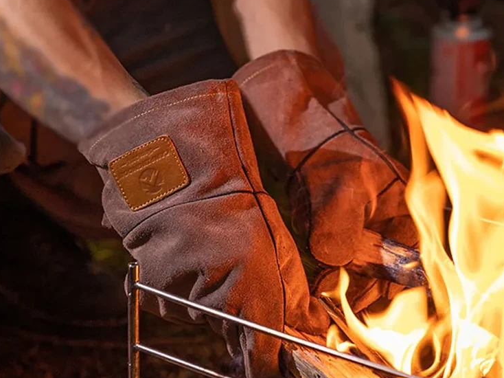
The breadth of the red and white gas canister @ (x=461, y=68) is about 7 centimeters.
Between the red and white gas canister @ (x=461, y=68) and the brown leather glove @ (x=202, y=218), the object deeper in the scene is the red and white gas canister.
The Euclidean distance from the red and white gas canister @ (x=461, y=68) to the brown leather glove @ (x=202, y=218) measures 59 centimeters.
